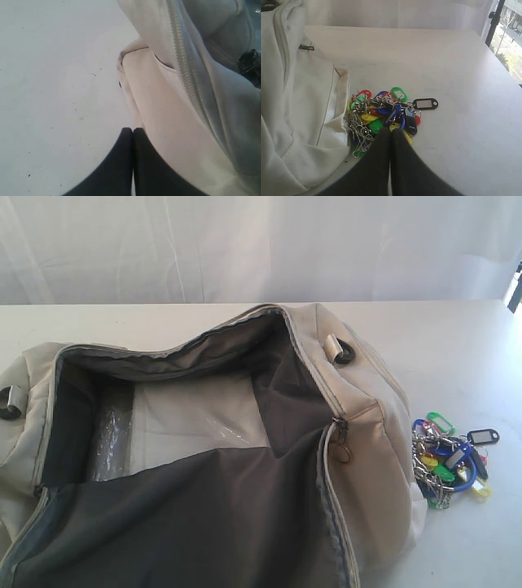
Operator: In three-dimensional space, how far apart are pixel (289, 125) and the key tags at (383, 114) (millimeters)? Reply in plain English.
Robot: That's roughly 146 mm.
Operator: In three-dimensional space, how far apart are pixel (310, 8) and pixel (493, 136) (millimeters)? Reply in plain English.
Robot: That's roughly 705 mm.
Operator: In three-dimensional space, how far apart are pixel (295, 12) and pixel (407, 105) (millimeters)? Reply in plain English.
Robot: That's roughly 231 mm.
